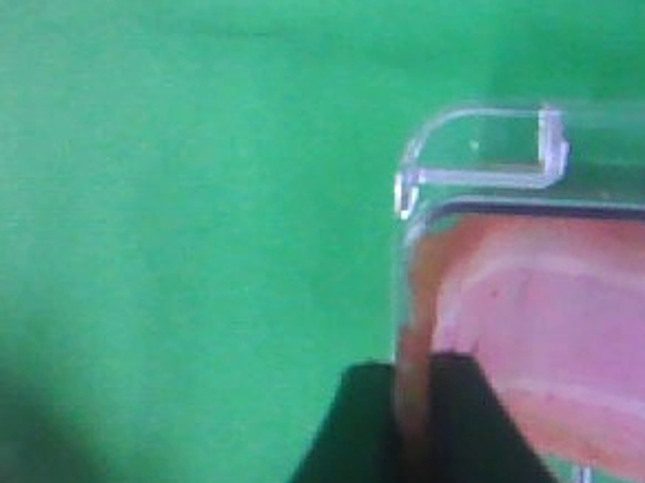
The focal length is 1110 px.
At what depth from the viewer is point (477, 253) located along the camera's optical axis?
18.1 cm

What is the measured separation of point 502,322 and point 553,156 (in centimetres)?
2.9

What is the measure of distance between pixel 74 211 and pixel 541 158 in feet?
0.28

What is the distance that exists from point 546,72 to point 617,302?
4.1cm

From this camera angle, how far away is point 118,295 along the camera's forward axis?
0.683 feet

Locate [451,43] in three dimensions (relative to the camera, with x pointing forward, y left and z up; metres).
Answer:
(0.190, -0.022, 0.035)

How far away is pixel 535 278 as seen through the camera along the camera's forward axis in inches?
7.27

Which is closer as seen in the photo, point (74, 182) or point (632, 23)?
point (632, 23)

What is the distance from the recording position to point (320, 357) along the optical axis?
0.20 metres

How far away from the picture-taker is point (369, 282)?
7.86 inches

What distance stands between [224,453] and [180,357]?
19mm

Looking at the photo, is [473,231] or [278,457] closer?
[473,231]

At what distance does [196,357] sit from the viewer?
0.682 feet

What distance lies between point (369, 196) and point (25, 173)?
64 mm

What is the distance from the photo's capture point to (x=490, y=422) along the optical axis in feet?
0.33

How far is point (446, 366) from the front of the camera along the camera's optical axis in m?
0.12

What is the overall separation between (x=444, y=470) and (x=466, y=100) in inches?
4.17

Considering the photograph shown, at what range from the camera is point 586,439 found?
7.60 inches

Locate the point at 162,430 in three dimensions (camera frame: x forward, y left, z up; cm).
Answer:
(21.1, 2.9, -3.5)

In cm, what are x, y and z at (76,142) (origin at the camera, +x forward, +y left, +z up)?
(20.4, 4.5, 1.8)
